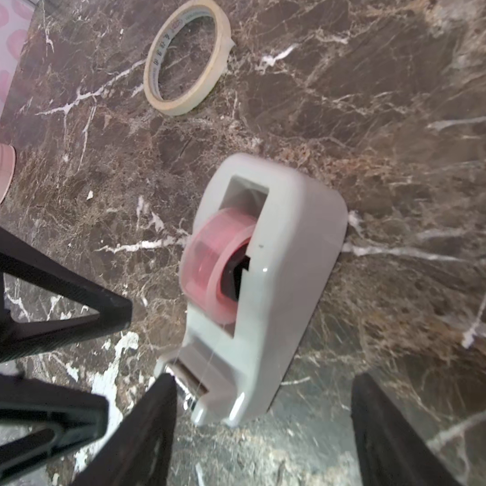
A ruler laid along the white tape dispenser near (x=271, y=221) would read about 10.7 centimetres.
